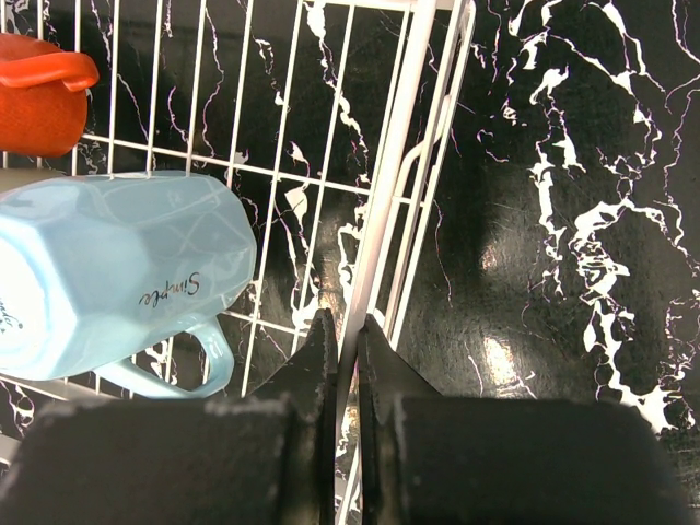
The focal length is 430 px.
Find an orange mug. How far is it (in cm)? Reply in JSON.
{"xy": [45, 79], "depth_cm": 21.3}
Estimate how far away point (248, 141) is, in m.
0.27
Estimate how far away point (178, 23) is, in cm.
27.0
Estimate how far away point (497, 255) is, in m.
0.25
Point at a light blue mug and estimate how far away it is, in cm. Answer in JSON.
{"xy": [117, 263], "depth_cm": 14.9}
